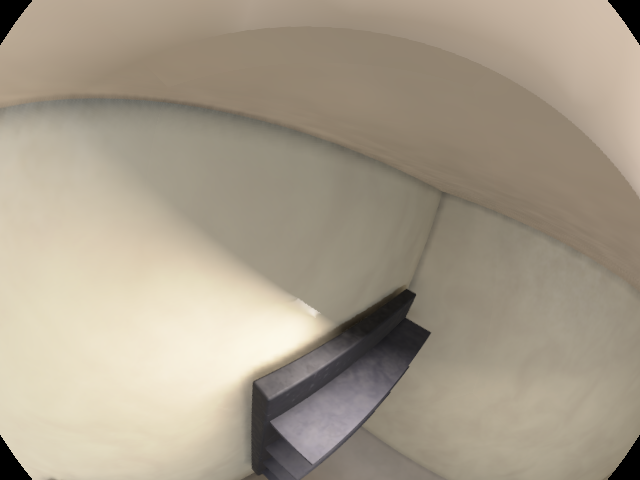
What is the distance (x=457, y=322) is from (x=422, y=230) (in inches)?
27.85

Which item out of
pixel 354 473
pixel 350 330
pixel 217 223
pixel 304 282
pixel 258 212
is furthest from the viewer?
pixel 354 473

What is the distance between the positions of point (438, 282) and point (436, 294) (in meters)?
0.09

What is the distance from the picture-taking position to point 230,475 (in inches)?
34.45

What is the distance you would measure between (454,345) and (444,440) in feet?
3.60

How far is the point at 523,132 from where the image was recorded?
0.267ft

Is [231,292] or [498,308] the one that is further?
[498,308]

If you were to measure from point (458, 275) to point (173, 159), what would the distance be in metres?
1.54

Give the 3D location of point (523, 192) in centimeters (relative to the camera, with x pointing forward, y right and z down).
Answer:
(23.0, 29.8, -7.0)

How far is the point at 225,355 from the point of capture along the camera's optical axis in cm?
47.8

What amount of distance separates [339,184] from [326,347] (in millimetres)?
546

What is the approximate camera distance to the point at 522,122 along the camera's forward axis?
72 mm

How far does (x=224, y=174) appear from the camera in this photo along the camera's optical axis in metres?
0.33

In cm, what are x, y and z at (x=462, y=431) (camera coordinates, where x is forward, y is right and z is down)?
(115.0, 121.8, 163.6)

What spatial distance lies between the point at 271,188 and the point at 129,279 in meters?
0.30

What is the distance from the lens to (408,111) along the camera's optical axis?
5.42 inches

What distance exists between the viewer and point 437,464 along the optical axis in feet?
4.08

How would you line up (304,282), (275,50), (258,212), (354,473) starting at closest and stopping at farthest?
1. (275,50)
2. (258,212)
3. (304,282)
4. (354,473)

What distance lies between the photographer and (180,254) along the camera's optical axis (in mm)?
321

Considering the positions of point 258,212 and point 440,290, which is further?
point 440,290

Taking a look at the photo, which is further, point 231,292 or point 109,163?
point 231,292

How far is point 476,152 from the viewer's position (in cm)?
16.9

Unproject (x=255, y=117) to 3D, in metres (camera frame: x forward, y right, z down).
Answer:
(0.309, -0.101, -0.193)
